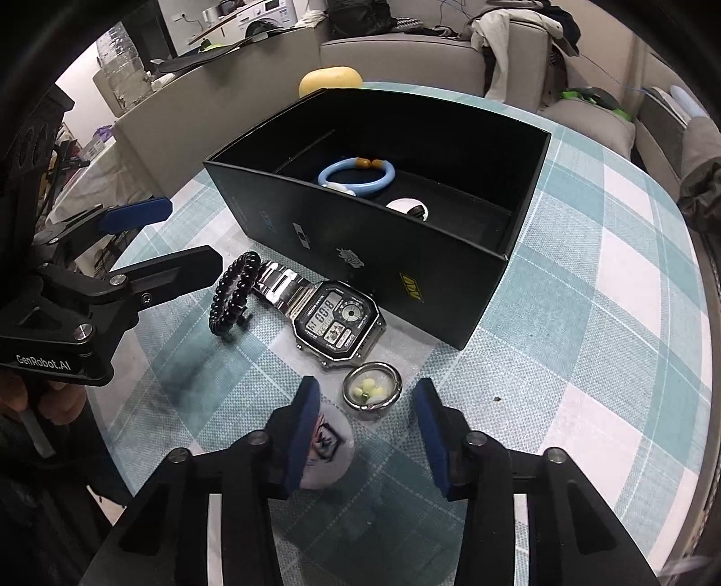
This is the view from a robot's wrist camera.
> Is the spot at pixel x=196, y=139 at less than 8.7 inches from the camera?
No
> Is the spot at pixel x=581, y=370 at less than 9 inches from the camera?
Yes
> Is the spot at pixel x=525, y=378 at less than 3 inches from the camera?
No
